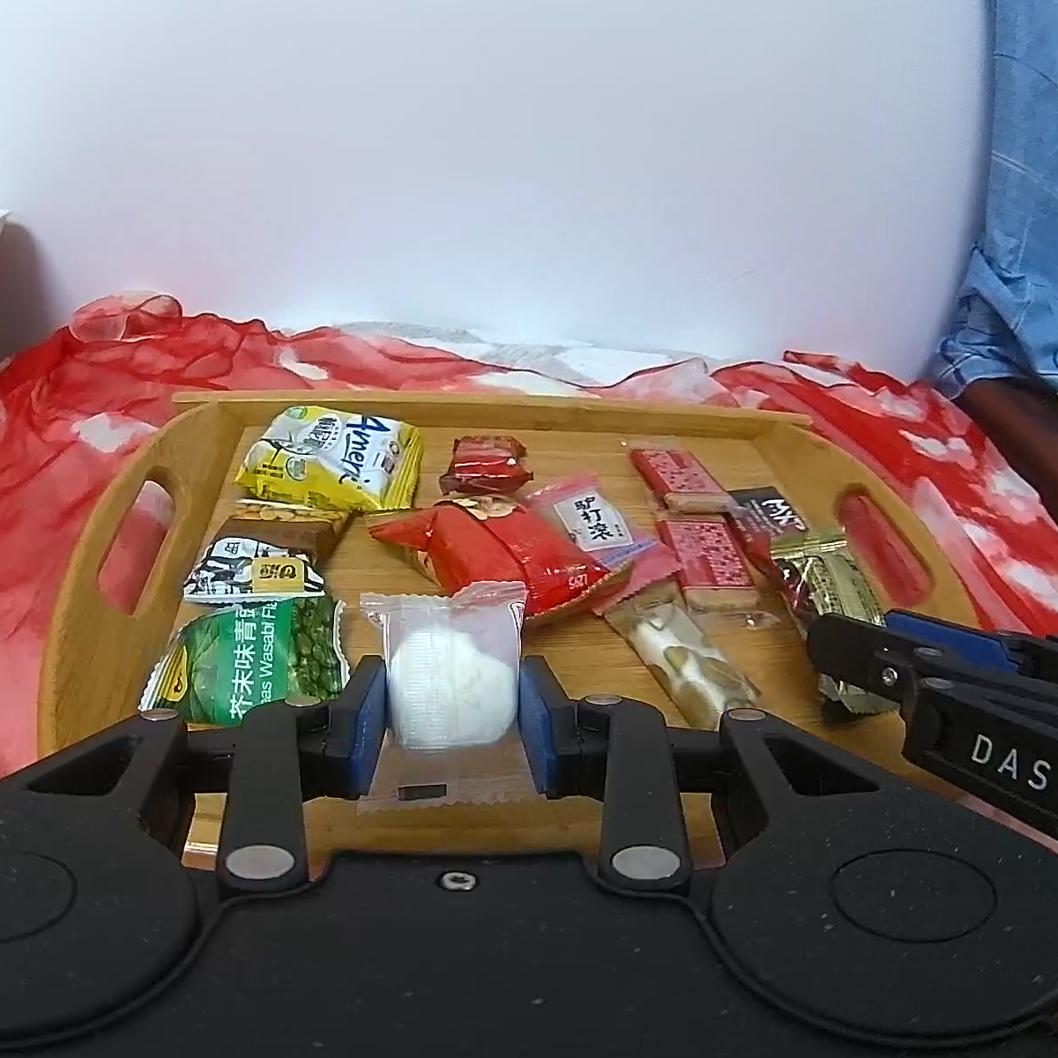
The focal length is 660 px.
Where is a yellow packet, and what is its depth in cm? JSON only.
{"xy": [326, 460], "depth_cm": 28.8}
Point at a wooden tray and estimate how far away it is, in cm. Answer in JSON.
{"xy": [100, 651], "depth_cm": 19.9}
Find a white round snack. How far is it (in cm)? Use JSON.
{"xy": [453, 695], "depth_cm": 13.8}
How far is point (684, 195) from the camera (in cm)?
51.1
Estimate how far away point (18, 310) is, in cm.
52.6
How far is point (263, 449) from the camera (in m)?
0.288
